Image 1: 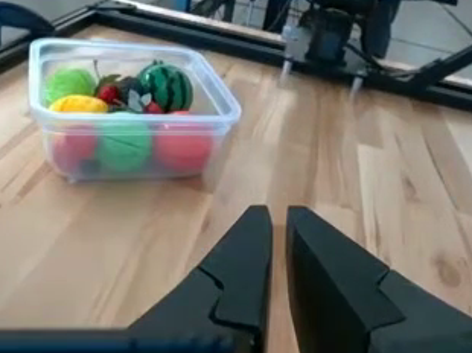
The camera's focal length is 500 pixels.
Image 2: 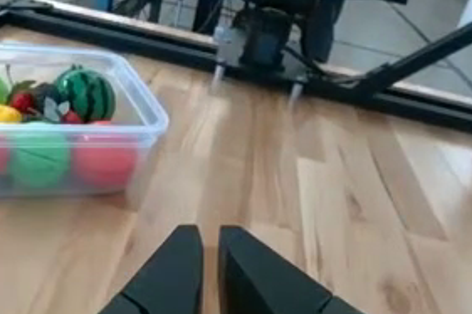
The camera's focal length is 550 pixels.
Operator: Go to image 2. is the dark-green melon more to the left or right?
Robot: left
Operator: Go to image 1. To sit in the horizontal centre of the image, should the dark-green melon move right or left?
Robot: right
